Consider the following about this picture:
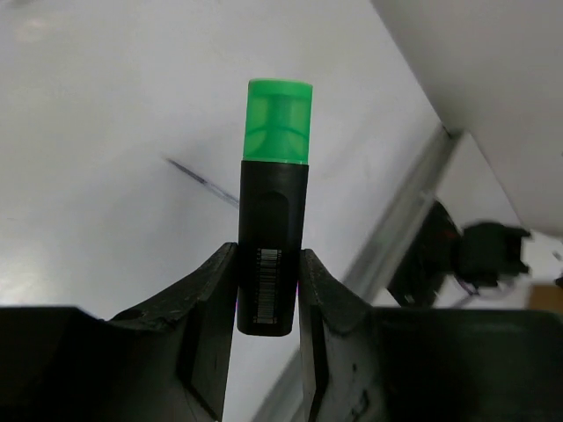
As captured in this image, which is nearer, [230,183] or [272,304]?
[272,304]

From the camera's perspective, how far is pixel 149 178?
0.347m

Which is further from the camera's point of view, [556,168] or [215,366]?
[556,168]

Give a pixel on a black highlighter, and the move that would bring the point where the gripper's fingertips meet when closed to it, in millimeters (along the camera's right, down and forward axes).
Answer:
(273, 256), offset (3, 0, -9)

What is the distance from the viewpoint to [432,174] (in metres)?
0.618

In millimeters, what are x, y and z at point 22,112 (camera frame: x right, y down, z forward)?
(-223, -87, 294)

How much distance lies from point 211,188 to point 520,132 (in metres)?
0.583

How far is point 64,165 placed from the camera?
0.307 metres

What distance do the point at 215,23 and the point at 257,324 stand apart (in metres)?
0.383

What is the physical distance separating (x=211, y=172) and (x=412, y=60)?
47.9 centimetres

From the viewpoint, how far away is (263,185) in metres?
0.138

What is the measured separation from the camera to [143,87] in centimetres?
35.3

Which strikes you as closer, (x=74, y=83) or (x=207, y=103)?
(x=74, y=83)

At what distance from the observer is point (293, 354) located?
0.420 metres

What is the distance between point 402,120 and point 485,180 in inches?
9.94

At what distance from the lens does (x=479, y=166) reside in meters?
0.687

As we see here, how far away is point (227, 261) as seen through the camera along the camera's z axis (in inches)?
4.72

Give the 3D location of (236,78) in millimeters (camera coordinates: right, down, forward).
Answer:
(-55, -163, 414)
